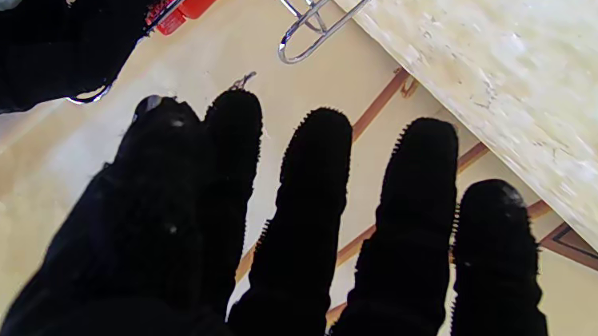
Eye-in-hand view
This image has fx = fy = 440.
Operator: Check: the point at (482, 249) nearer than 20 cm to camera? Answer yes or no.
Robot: Yes
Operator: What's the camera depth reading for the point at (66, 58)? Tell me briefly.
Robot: About 16.6 cm.
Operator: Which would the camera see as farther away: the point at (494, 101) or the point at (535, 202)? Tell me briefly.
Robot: That's the point at (535, 202).
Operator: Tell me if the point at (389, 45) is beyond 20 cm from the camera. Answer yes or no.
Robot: Yes
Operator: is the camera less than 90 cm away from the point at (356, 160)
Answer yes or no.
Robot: Yes
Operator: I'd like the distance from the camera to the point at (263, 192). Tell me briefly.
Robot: It's 45.3 cm away.
